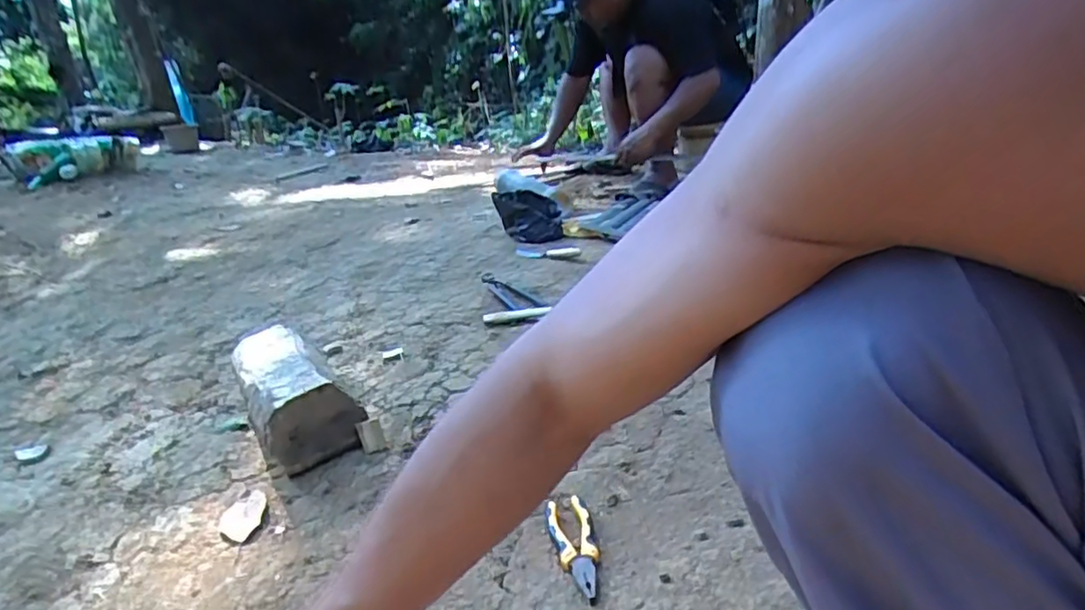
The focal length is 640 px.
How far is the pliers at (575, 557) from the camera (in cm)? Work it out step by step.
Edge pixels: (567, 498), (595, 604)
Real size across the view ≈ 12.2 cm
Size in pixels = √((595 - 567)² + (604 - 498)²) = 110 px
Depth = focal length · real size / size in pixels = 640 · 12.2 / 110 = 71.0 cm
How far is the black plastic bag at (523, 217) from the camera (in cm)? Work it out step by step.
Edge pixels: (496, 211), (561, 211)
Real size across the view ≈ 17.0 cm
Size in pixels = 561 - 496 = 65 px
Depth = focal length · real size / size in pixels = 640 · 17.0 / 65 = 167.4 cm
